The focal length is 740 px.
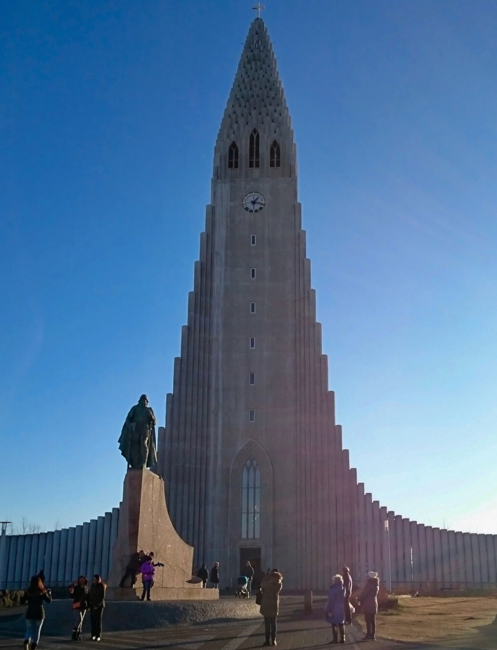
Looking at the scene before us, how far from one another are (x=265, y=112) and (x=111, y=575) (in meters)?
37.1

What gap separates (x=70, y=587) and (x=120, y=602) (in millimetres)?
2285

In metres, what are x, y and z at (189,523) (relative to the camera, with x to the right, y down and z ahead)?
(-3.36, 11.35, 42.18)

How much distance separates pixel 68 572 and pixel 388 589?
19.1 meters

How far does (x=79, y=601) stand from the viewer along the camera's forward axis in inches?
564

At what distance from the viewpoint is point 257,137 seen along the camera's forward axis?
50176 millimetres

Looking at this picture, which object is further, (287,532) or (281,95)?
(281,95)

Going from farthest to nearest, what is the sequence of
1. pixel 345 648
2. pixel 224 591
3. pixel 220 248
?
pixel 220 248 → pixel 224 591 → pixel 345 648

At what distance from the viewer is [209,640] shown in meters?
14.4

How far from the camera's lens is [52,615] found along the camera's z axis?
56.6 ft

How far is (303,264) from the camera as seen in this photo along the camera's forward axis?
46.4 meters

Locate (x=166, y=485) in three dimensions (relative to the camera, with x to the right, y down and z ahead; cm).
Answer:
(-473, 924, 4264)

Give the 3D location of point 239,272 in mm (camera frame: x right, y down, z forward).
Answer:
(-544, -3286, 46588)

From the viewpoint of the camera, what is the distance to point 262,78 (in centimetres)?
5156

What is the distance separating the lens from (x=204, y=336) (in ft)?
149

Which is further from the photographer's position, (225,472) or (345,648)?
(225,472)

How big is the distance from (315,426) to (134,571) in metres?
24.4

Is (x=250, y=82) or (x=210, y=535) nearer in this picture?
(x=210, y=535)

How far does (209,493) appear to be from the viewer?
42669 millimetres

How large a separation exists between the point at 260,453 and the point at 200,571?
11104 millimetres

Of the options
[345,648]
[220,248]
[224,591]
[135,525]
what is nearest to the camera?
[345,648]

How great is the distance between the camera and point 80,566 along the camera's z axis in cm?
4403

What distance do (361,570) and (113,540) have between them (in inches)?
560
